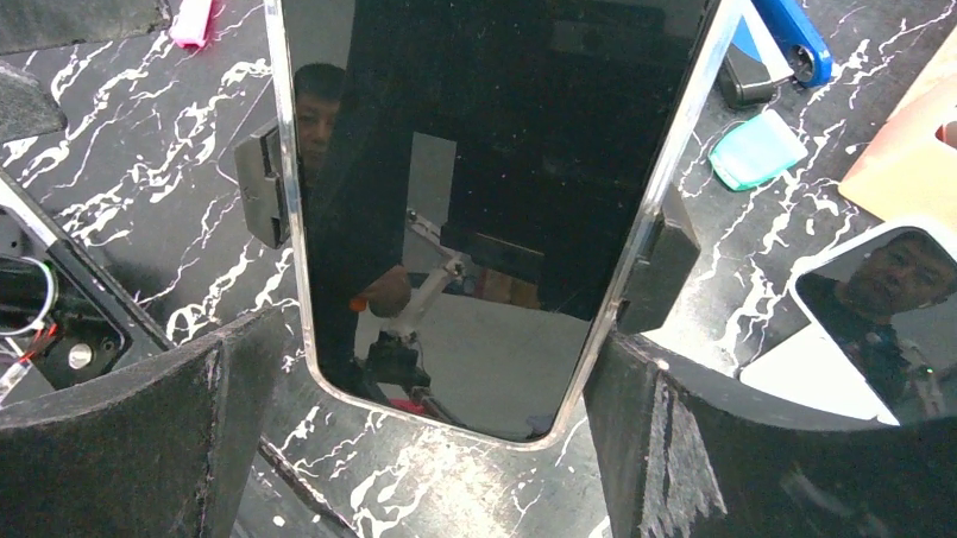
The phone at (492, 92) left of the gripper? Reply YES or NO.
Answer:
NO
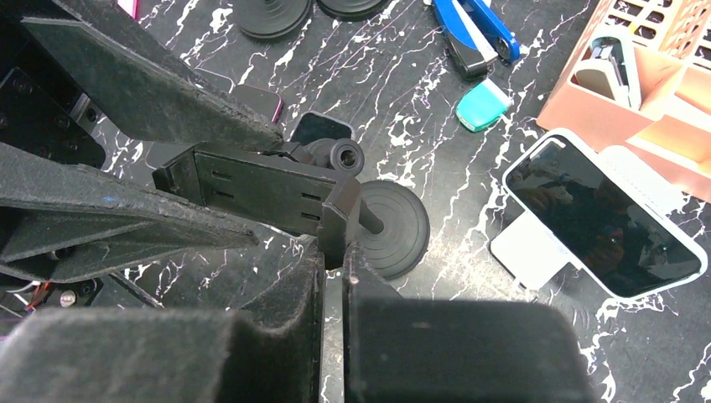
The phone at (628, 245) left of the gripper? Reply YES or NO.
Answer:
NO
